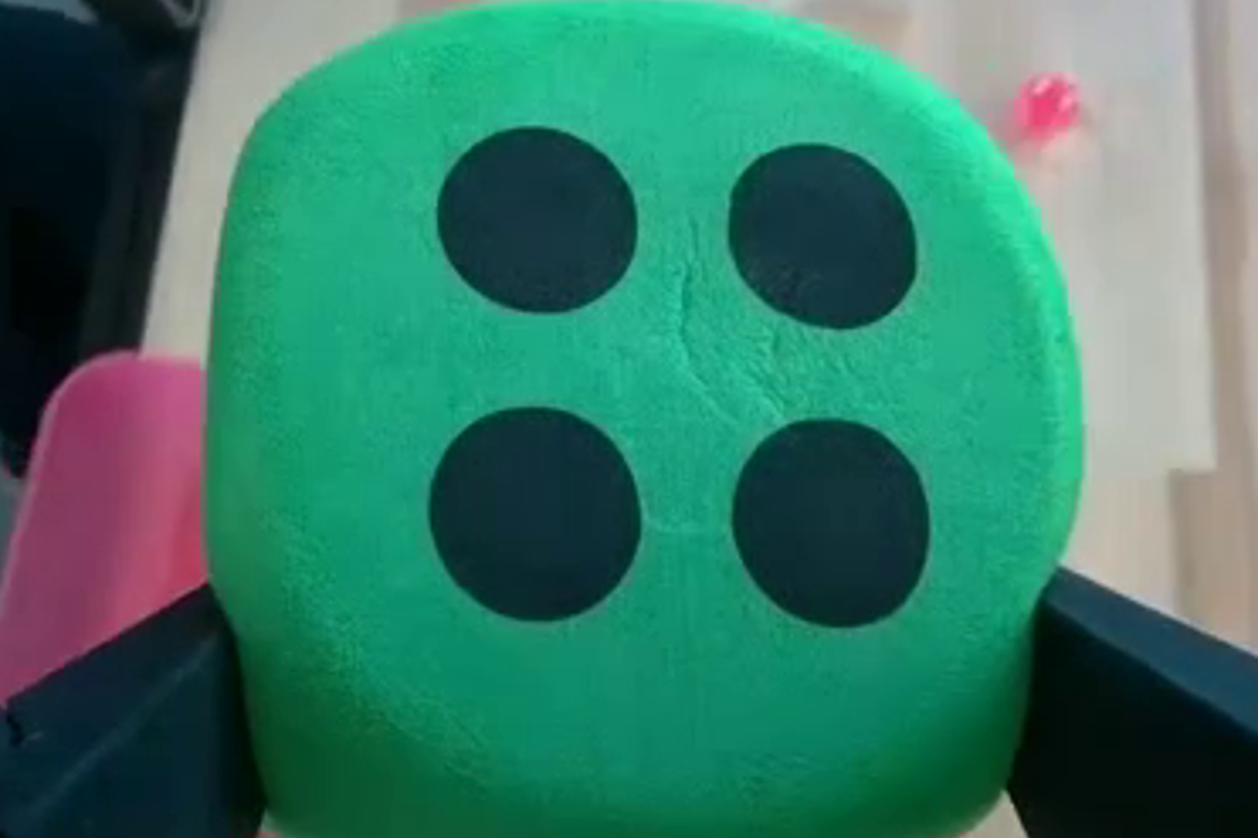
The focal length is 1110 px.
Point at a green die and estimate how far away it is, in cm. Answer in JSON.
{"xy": [645, 381], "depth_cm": 9.1}
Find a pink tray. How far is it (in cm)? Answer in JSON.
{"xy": [103, 558], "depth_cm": 29.1}
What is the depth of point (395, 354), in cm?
9.1
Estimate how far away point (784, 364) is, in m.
0.092
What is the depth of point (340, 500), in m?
0.088
